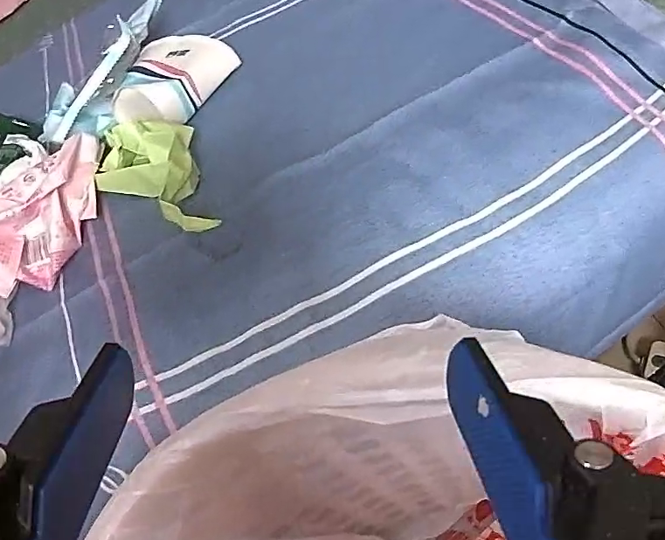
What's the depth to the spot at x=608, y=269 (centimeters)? 27.2 centimeters or so.
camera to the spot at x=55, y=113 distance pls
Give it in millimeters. 354 millimeters or so.
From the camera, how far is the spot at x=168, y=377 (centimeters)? Somewhere near 26.4 centimeters.
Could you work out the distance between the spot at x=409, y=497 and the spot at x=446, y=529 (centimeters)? roughly 5.6 centimeters
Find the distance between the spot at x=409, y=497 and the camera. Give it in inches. Approximately 11.5 inches.
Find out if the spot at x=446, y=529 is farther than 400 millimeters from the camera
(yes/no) No
